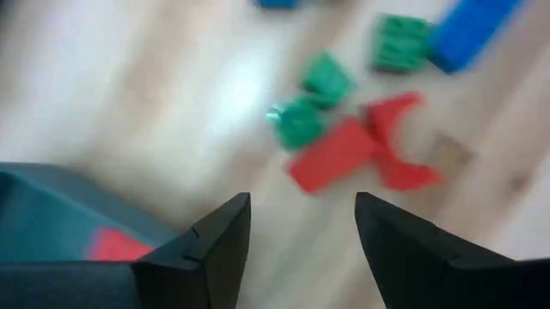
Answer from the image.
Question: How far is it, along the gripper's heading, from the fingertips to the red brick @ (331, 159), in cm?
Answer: It's 8.6 cm.

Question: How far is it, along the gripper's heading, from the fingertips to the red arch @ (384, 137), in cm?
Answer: It's 8.0 cm.

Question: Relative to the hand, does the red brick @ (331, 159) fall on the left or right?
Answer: The red brick @ (331, 159)? right.

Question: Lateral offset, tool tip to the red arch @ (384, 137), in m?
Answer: From here, 0.060 m right.

